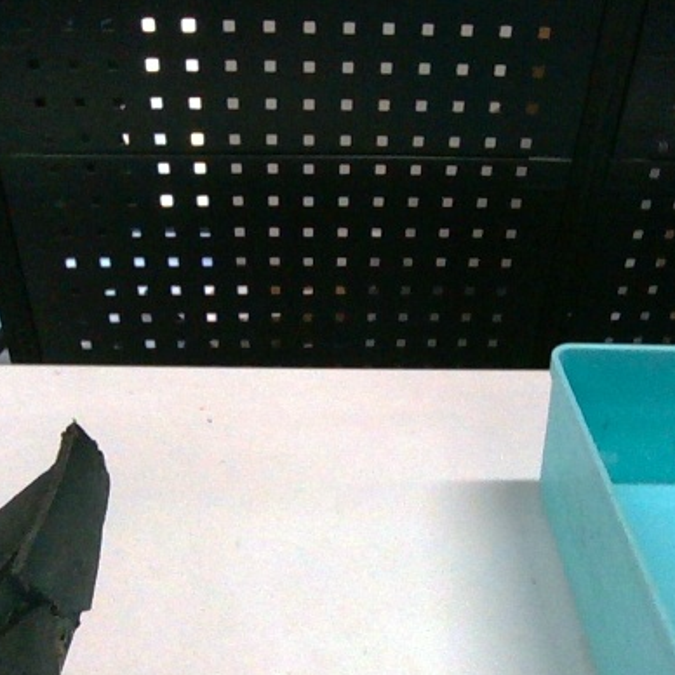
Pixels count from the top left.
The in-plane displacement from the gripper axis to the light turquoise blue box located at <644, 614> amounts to 10.4 cm to the right and 15.7 cm down.
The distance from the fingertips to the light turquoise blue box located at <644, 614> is 20.8 cm.
